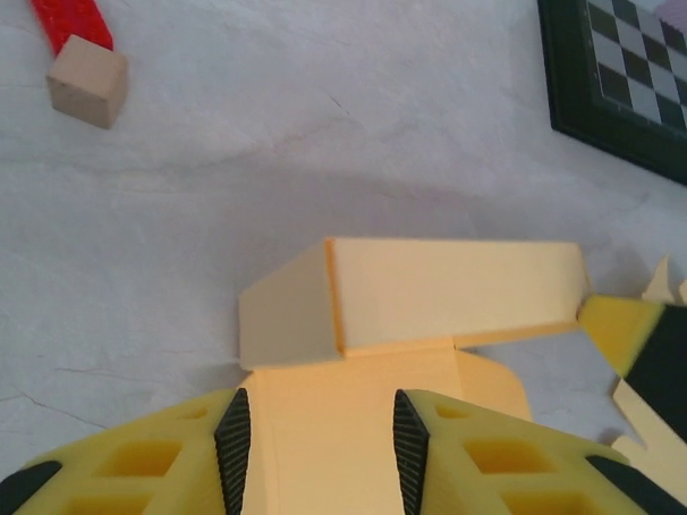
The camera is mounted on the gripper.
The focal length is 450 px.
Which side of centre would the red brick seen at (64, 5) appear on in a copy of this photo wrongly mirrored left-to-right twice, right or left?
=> left
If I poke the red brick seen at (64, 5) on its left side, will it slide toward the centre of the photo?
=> yes
